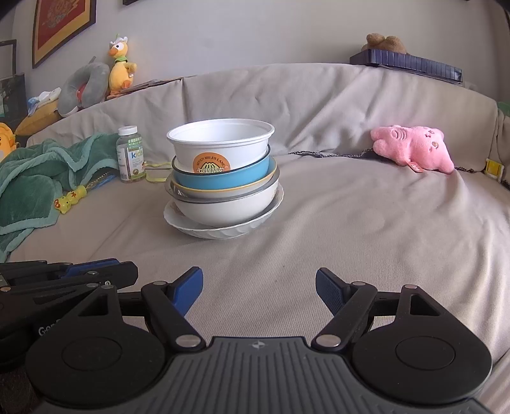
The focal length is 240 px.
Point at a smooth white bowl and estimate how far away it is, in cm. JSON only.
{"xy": [243, 209], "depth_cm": 30.4}
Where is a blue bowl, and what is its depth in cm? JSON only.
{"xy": [252, 173], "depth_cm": 29.4}
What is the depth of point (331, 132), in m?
0.625
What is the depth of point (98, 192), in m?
0.577
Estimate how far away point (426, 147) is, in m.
0.493
